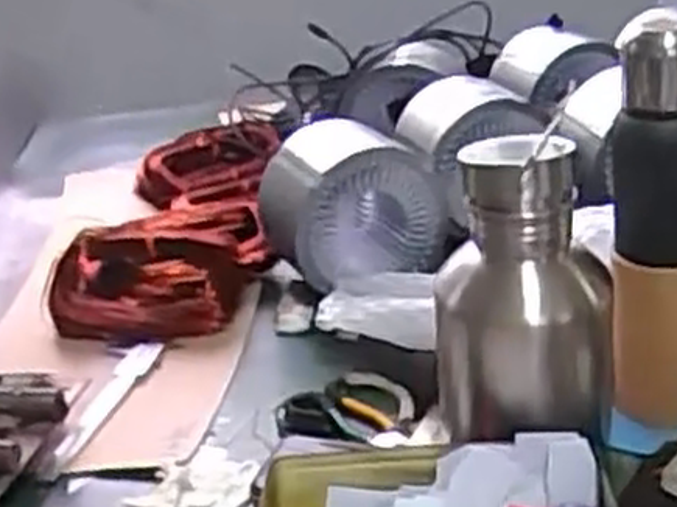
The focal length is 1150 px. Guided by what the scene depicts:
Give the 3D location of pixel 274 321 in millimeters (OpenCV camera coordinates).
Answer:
(-59, 64, 1104)

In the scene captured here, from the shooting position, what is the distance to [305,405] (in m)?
0.921

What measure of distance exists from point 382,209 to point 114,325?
0.274 metres

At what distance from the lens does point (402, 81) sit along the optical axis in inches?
53.57

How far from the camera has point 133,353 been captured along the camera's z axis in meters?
1.063

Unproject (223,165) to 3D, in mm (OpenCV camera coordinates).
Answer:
(-140, -110, 1445)

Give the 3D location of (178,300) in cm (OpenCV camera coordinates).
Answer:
(-15.3, 4.6, 112.7)

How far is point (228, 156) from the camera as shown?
4.814 ft

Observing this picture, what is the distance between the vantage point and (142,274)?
1168 mm

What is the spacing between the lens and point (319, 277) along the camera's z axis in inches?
42.05

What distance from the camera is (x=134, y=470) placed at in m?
0.881

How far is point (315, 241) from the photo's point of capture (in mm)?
1086

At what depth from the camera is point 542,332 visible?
0.746m

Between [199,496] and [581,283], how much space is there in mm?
314

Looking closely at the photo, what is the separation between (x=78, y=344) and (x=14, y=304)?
15.8 cm

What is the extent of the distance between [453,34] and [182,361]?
594mm

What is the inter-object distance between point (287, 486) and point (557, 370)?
7.93 inches
